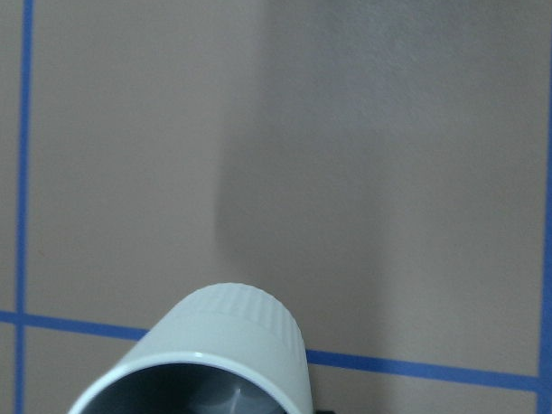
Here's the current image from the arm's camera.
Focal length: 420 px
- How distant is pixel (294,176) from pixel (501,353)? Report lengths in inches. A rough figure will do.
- 7 in
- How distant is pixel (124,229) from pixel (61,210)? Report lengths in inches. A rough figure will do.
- 2 in
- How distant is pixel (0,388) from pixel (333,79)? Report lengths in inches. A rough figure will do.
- 15 in
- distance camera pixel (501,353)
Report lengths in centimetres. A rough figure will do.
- 27 cm
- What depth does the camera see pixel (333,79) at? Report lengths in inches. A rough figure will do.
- 12 in
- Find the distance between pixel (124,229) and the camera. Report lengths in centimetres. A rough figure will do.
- 33 cm
